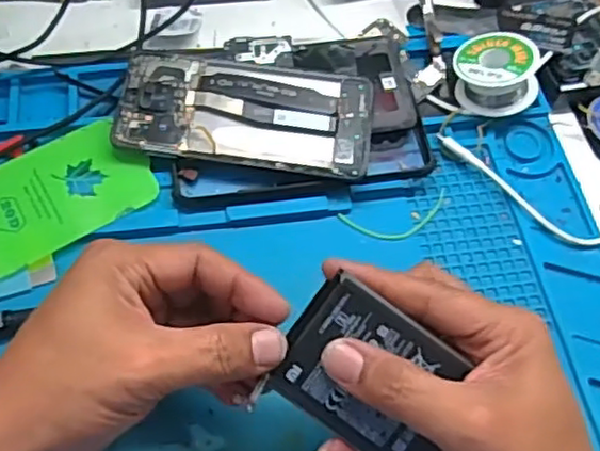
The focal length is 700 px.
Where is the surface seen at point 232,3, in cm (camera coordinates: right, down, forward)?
(-5.3, -17.3, 53.2)

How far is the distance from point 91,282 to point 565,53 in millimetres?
379

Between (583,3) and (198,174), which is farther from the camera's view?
(583,3)

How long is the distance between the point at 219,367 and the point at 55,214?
0.590ft

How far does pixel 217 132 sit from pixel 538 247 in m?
0.214

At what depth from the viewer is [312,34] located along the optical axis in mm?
529

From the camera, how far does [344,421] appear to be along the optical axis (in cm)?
33.7

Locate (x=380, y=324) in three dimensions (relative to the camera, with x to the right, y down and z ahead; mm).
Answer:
(37, 45, 333)

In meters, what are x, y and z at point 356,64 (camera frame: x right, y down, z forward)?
(0.038, -0.112, 0.481)

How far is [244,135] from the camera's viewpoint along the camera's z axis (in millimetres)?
443

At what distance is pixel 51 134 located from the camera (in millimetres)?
458

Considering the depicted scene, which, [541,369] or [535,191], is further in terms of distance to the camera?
[535,191]

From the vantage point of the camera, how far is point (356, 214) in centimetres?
45.4

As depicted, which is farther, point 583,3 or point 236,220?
point 583,3

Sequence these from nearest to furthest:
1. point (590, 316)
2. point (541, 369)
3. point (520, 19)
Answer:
point (541, 369) < point (590, 316) < point (520, 19)

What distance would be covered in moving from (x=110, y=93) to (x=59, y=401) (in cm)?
24.9

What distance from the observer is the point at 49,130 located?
0.459 metres

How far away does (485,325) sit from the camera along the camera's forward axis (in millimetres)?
329

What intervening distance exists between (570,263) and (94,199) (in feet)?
0.979

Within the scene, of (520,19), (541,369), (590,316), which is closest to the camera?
(541,369)

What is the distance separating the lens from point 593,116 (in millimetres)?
501

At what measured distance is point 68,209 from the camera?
0.429 m

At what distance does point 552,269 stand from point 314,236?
0.481 ft
